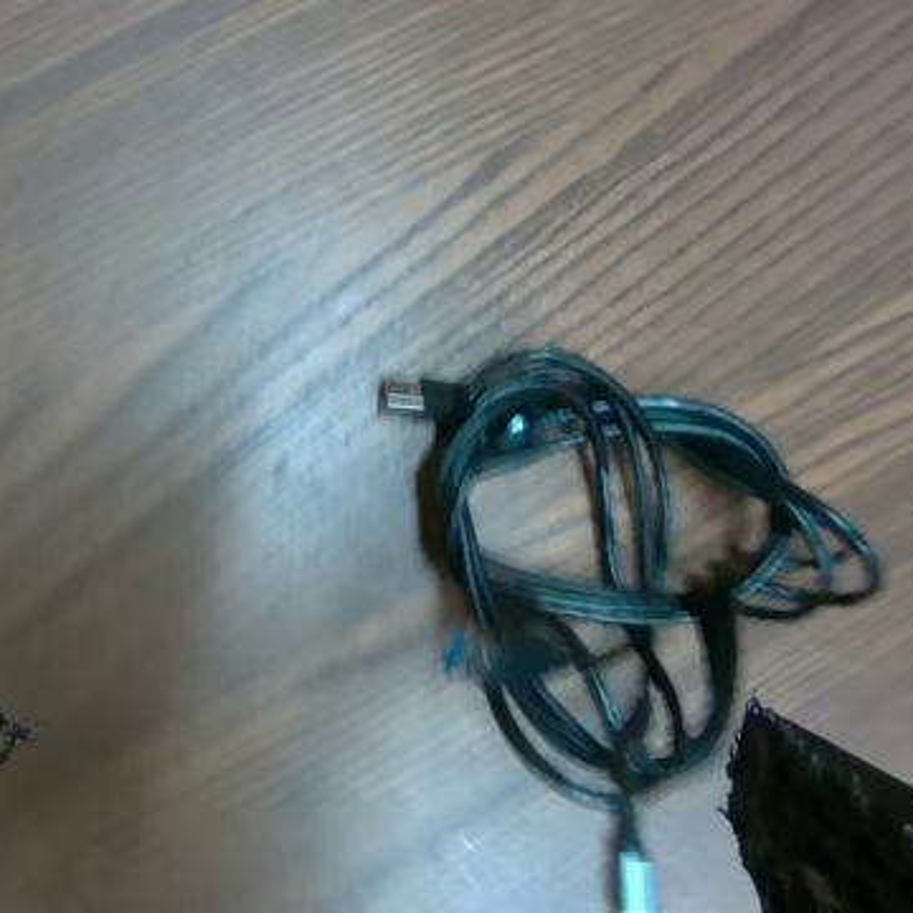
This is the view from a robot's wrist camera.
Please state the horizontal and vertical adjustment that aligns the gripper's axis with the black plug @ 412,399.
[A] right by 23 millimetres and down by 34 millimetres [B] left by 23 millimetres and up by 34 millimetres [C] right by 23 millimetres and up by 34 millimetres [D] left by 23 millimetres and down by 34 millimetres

[A]

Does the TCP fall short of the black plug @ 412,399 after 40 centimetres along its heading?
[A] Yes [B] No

[B]

